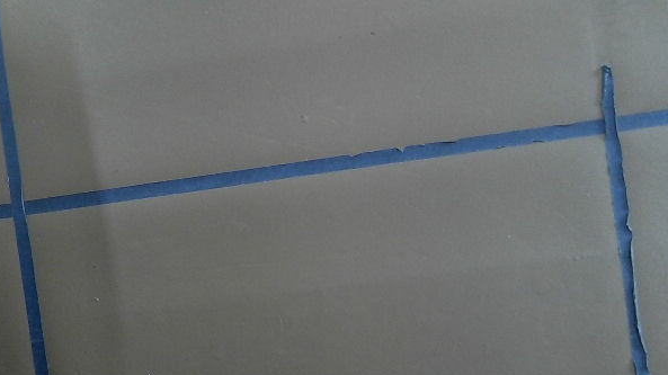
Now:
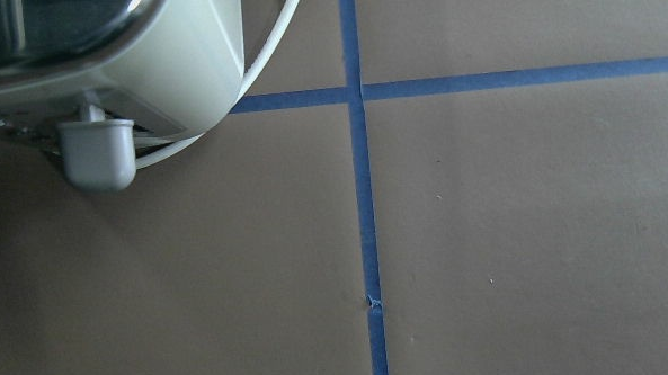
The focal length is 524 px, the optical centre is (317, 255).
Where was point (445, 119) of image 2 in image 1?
[98, 229]
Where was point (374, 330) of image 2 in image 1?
out of view
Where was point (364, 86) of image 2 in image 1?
[26, 202]
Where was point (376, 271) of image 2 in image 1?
[46, 368]
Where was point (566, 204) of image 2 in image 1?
[214, 302]
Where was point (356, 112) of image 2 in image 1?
[20, 225]
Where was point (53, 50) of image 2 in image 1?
out of view
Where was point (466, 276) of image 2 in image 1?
[127, 371]
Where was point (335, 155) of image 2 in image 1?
[4, 265]
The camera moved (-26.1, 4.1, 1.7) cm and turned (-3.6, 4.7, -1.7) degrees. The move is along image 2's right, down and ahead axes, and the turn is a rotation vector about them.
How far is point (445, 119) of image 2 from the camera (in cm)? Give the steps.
Match in image 1: (98, 229)
Lens distortion: small
Without the rotation = (98, 229) rotated by (3.6, -4.7, 1.7) degrees = (46, 187)
Parallax in x = 46 - 445 = -399 px
Pixels from centre = 46 - 317 = -271 px
Depth = (focal length * move right - pixels from centre * move ahead) / parallax = (524 * (-26.1) - (-271) * 1.7) / (-399) = (-13676.4 - (-460.7)) / (-399) = -13215.7 / (-399) = 33.1 cm
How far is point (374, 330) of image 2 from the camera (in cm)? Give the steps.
Match in image 1: out of view, so can't triangulate
Depth ~ 34.3 cm
